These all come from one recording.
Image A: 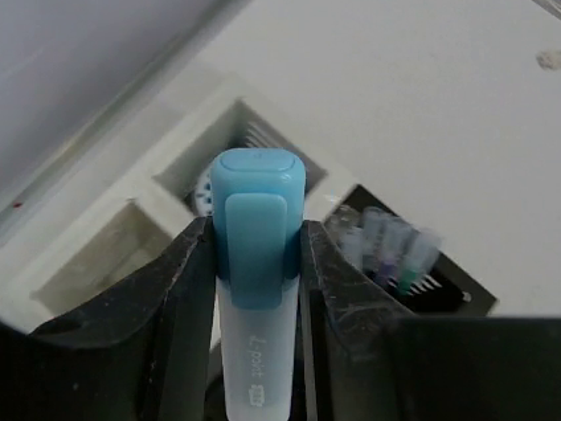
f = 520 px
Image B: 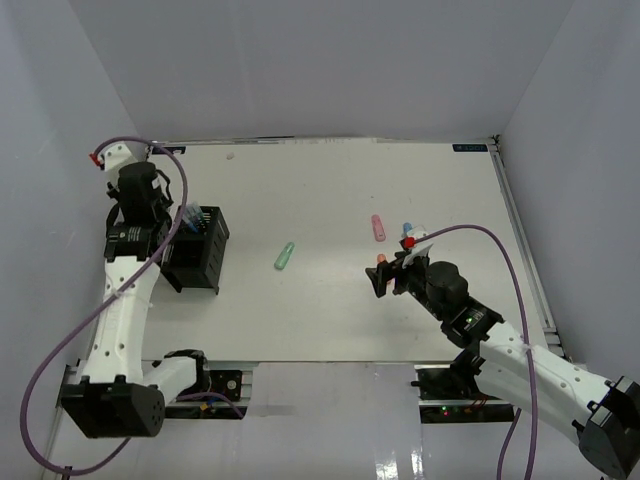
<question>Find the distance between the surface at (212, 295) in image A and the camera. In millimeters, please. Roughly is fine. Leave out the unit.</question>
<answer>126</answer>
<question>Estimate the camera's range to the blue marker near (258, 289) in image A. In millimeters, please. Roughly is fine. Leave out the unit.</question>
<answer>144</answer>
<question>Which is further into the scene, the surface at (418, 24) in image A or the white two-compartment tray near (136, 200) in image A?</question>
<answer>surface at (418, 24) in image A</answer>
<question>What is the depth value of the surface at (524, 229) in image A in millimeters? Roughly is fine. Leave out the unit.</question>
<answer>460</answer>
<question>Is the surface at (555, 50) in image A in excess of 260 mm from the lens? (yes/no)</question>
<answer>Yes.</answer>
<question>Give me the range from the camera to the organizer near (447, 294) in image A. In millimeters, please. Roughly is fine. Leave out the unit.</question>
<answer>319</answer>
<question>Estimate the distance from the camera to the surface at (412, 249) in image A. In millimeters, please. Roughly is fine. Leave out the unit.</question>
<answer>299</answer>
